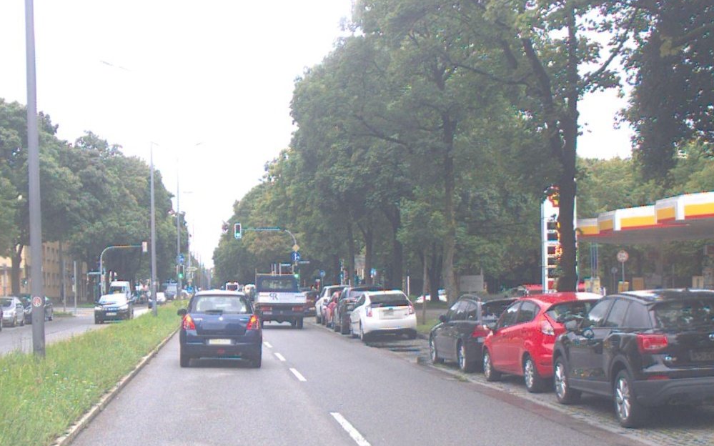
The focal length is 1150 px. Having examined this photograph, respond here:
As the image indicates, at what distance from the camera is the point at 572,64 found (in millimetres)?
26594

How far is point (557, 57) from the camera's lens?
26666 millimetres

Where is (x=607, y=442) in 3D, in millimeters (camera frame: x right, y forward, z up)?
(2626, 12354, -2203)

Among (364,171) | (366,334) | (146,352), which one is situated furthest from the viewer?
(364,171)

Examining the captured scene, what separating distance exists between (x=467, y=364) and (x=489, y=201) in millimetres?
26618

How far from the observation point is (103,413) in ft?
45.6

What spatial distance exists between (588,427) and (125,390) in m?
7.17

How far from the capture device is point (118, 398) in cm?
1588

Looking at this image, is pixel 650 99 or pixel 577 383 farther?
pixel 650 99

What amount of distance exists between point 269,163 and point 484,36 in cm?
4604

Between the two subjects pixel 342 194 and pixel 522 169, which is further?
pixel 342 194

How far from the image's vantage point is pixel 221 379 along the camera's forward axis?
19700 millimetres

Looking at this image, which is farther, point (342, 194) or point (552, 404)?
point (342, 194)

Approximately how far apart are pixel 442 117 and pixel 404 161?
6417mm

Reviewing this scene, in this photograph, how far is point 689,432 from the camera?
42.7 ft

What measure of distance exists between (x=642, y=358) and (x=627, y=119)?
2146 centimetres

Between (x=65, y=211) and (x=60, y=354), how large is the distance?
183 feet

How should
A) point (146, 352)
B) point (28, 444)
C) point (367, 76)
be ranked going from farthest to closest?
point (367, 76), point (146, 352), point (28, 444)

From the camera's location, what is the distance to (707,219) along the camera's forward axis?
58393mm

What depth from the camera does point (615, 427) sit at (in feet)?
43.9

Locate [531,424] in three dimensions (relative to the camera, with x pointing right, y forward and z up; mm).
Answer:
(2058, 13839, -2273)

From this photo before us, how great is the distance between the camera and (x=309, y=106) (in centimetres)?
3675

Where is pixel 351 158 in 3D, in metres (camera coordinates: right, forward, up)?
(-0.23, 45.17, 2.37)
